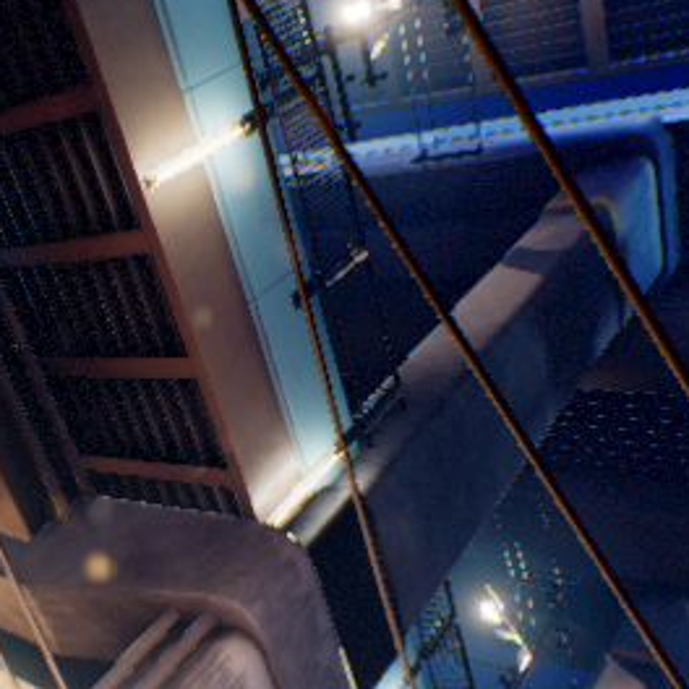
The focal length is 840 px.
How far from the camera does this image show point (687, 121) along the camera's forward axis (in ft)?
75.0

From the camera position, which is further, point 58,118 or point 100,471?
point 100,471

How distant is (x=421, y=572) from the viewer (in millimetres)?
13987

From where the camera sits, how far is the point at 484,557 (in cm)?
3074

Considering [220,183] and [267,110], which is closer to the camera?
[220,183]

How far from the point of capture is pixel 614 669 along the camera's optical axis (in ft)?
86.3

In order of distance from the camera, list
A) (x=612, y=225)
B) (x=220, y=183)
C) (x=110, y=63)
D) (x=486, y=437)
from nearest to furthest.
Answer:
(x=110, y=63) < (x=220, y=183) < (x=486, y=437) < (x=612, y=225)

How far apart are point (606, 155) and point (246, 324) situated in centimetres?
1446

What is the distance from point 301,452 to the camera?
40.3 feet

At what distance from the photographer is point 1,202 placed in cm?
1120

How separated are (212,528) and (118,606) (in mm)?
1684

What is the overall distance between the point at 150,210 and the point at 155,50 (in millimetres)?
1812

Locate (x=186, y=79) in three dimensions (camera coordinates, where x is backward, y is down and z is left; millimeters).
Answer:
(-10049, -3152, 1960)

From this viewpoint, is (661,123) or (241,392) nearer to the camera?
(241,392)

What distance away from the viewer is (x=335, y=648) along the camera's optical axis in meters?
11.7

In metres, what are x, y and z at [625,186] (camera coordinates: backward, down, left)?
(-21.37, -3.52, -6.07)

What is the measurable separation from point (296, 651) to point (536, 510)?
1935 cm

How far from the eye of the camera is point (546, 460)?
29955 mm

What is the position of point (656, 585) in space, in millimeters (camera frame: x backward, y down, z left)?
(-28542, 7689, -9329)

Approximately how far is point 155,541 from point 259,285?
388 cm

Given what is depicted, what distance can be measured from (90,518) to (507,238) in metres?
14.8

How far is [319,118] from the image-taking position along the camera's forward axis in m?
2.92

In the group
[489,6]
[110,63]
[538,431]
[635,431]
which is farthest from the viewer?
[635,431]
